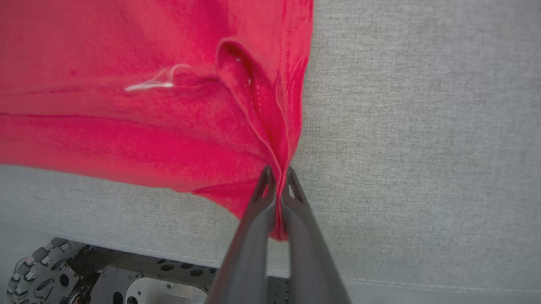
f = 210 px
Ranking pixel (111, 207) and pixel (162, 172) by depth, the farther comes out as pixel (111, 207).
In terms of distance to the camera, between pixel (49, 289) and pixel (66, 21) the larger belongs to pixel (49, 289).
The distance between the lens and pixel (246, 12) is 0.116 m.
